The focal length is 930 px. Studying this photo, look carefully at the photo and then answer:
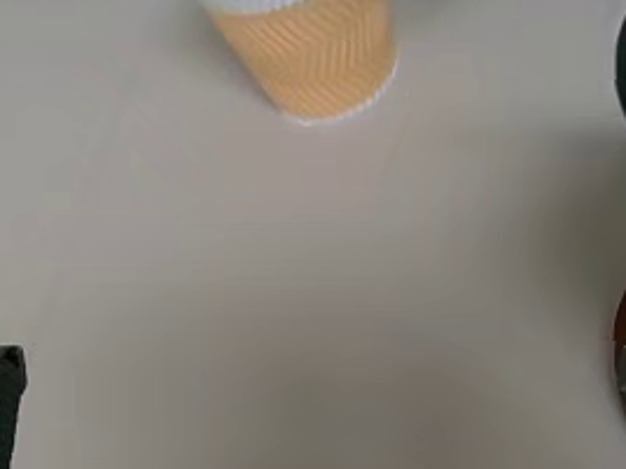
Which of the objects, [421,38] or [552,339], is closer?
[552,339]

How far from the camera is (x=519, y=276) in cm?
30.6

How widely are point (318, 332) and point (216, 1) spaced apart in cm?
11.8

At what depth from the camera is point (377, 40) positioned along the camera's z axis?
0.351 metres

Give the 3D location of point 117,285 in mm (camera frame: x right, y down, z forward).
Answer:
(-77, 20, 361)

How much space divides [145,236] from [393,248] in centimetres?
10.4

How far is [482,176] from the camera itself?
33.2cm

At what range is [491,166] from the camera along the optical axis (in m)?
0.333

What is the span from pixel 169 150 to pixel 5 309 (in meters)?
0.096

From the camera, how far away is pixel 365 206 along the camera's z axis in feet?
1.122

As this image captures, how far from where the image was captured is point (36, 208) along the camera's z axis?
1.313ft

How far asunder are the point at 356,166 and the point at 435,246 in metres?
0.049

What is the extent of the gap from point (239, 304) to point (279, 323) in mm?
19

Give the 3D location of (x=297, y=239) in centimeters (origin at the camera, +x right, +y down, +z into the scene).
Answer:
(-0.6, 0.2, 34.5)

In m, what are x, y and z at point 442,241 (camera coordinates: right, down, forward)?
(0.044, 0.003, 0.323)

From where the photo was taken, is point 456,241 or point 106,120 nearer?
point 456,241

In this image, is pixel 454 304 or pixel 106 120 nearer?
pixel 454 304

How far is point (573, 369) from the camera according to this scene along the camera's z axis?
0.283 meters

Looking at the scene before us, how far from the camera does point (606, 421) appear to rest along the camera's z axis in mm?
272

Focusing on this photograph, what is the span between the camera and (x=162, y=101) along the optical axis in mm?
407

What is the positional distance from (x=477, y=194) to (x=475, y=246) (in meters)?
0.021
